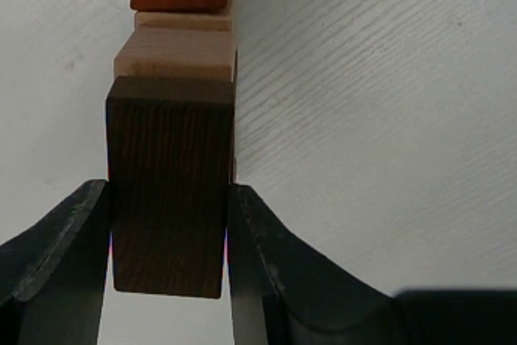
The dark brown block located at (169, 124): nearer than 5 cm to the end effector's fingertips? Yes.
